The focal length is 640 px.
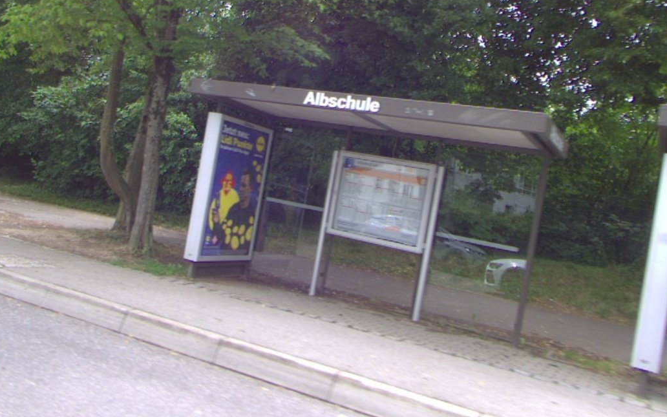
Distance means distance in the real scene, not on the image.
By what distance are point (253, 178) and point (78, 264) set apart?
2.58 meters

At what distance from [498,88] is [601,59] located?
2.55 m

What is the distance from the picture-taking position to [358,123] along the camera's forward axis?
831 cm

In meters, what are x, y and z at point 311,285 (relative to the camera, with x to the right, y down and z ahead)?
(-0.34, 1.10, 9.63)

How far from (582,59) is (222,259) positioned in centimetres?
741

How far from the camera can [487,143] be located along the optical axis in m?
7.95

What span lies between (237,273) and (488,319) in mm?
3591

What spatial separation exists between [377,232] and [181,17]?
426 centimetres

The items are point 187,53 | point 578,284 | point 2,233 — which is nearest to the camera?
point 187,53

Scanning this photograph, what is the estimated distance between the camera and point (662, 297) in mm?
5900

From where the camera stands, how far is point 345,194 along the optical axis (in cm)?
865

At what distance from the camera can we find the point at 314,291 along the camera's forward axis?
28.5 ft

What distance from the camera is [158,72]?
30.1 feet

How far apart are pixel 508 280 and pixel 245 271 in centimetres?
585

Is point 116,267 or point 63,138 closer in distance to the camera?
point 116,267

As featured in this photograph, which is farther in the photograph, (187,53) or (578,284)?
(578,284)

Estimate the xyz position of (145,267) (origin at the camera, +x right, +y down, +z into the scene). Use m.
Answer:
(-2.59, 0.78, 8.64)

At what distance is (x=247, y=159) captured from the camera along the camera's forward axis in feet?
29.0

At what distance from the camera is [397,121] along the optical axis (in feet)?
24.8

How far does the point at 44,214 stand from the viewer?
13.7 metres

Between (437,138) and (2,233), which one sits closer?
(437,138)

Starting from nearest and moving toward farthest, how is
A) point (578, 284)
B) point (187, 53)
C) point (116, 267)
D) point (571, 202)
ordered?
point (116, 267), point (187, 53), point (578, 284), point (571, 202)

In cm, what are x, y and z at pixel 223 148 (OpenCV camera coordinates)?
(-143, -75, 819)
